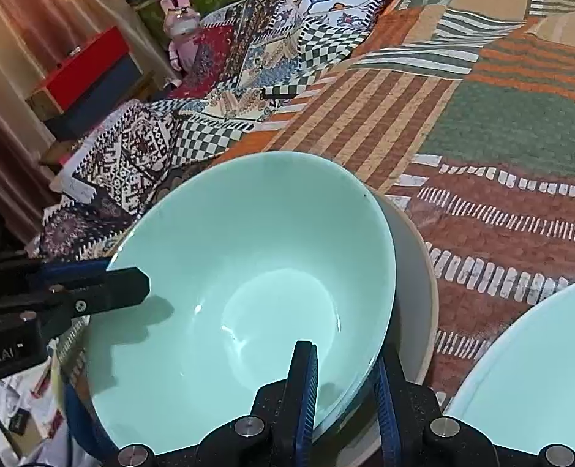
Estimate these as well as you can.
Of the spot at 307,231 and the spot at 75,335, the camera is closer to the spot at 307,231.
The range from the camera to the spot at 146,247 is 195 millimeters.
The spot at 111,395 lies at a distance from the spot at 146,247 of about 79 millimeters.
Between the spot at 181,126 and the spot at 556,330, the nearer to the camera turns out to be the spot at 556,330.
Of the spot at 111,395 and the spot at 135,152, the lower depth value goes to the spot at 111,395.
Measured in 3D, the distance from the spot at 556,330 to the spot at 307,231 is 119 millimeters.
